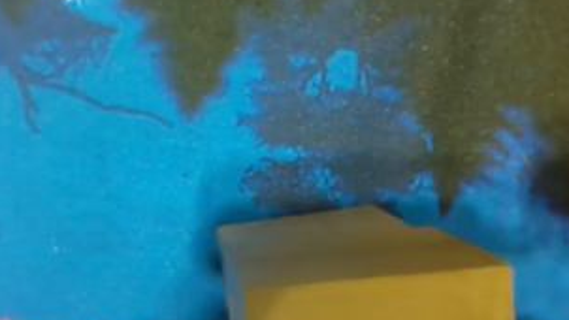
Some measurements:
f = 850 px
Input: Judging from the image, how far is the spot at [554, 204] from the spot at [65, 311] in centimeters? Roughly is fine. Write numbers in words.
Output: Eighteen centimetres.
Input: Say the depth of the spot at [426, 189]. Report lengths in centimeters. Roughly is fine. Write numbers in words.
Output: Thirty-one centimetres.
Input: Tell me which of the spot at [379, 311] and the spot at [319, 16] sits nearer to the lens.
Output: The spot at [379, 311].
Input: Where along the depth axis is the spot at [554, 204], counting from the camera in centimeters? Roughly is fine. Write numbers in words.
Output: Thirty-two centimetres.
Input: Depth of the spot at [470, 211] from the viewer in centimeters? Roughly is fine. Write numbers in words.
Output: Thirty-one centimetres.
